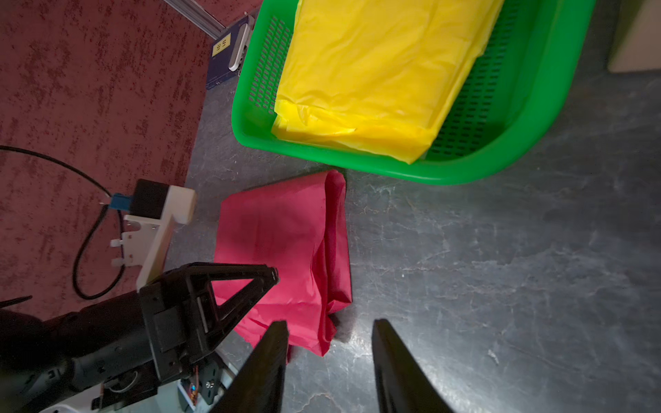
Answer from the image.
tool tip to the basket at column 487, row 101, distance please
26.5 centimeters

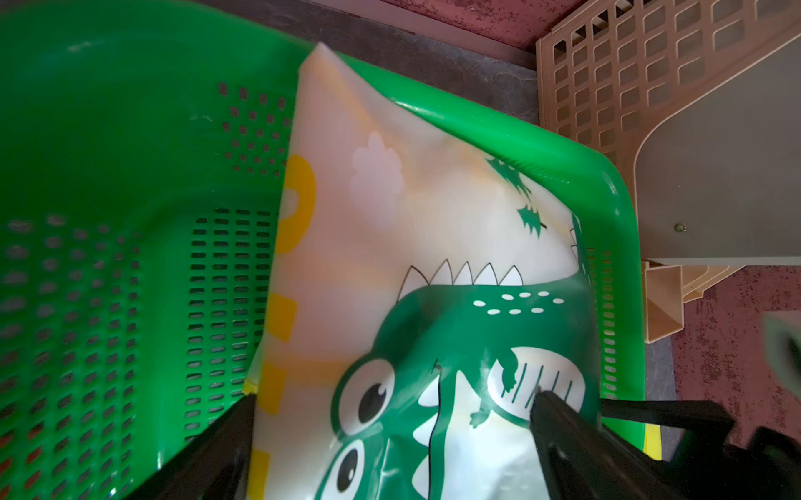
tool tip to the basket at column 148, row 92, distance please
13.5 centimeters

